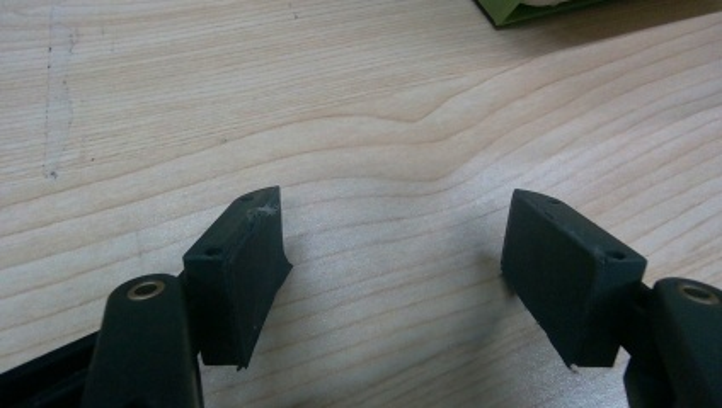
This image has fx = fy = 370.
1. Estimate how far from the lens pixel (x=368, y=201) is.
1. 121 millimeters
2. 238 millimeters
1
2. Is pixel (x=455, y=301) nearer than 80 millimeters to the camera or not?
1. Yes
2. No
2
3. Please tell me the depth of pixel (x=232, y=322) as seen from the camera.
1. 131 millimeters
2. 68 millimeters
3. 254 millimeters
2
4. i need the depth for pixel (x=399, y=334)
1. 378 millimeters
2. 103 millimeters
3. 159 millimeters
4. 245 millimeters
2
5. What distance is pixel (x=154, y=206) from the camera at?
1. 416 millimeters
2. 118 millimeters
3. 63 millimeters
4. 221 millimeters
2
